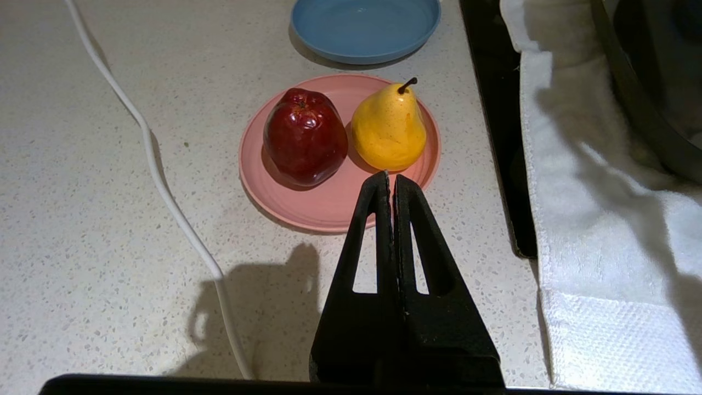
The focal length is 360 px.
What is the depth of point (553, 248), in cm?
29.2
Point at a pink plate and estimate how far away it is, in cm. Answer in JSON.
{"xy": [328, 203], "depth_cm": 32.8}
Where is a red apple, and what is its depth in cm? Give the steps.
Location: (304, 137)
Opposite edges: (281, 97), (328, 178)
Size in the image = sqrt((328 - 281)^2 + (178 - 97)^2) = 94 px
True size: about 7.8 cm
Distance from the camera = focal length * true size / size in the image = 360 * 7.8 / 94 = 29.9 cm
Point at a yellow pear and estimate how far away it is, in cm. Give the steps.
Location: (390, 128)
Opposite edges: (352, 134), (423, 121)
Size in the image = sqrt((423 - 352)^2 + (134 - 121)^2) = 72 px
True size: about 6.4 cm
Distance from the camera = focal length * true size / size in the image = 360 * 6.4 / 72 = 32.0 cm
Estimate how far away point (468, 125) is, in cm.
38.4
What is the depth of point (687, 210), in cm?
29.5
